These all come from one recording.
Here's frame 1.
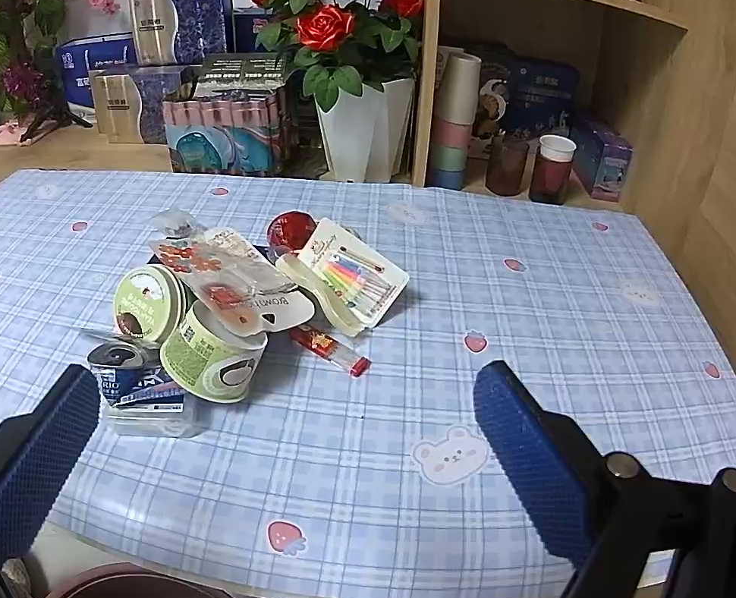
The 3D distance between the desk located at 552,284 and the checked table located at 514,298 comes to 0.07 metres.
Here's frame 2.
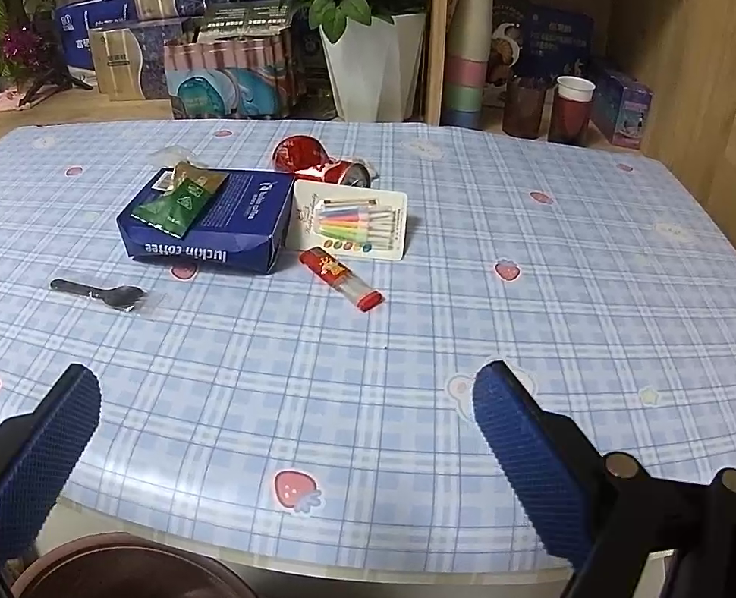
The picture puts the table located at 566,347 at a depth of 0.36 metres.
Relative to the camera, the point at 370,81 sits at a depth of 0.65 metres.
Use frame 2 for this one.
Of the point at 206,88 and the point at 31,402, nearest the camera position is the point at 31,402.
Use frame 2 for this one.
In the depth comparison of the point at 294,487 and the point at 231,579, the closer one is the point at 294,487.
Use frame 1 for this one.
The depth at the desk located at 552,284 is 0.57 metres.
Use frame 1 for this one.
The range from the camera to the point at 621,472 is 0.08 metres.
